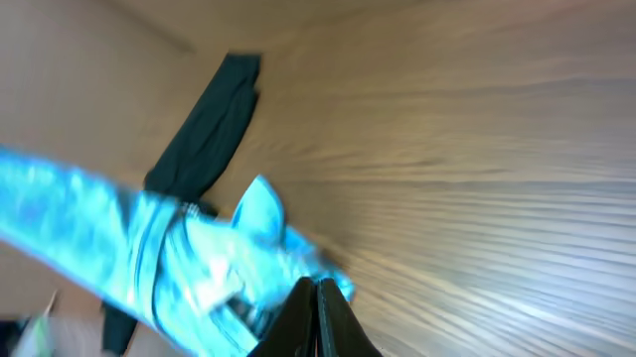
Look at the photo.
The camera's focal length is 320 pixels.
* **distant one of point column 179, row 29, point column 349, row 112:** point column 179, row 29
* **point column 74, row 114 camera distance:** 31.1 in
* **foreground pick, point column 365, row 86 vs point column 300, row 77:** point column 365, row 86
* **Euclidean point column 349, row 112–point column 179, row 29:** 23.5 in
